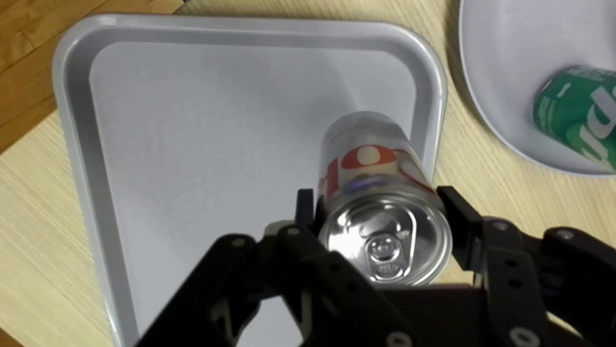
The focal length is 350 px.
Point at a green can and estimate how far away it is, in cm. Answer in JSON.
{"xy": [574, 111], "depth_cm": 23.6}
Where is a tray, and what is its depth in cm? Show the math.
Position in the image: (202, 99)
Edges: (77, 189), (445, 102)
Size in pixels = sqrt((445 - 77)^2 + (189 - 102)^2) = 378 px
Real size ≈ 31.5 cm
Distance = focal length * real size / size in pixels = 350 * 31.5 / 378 = 29.2 cm
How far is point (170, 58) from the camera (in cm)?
27.7
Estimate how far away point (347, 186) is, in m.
0.145
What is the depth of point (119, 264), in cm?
34.8
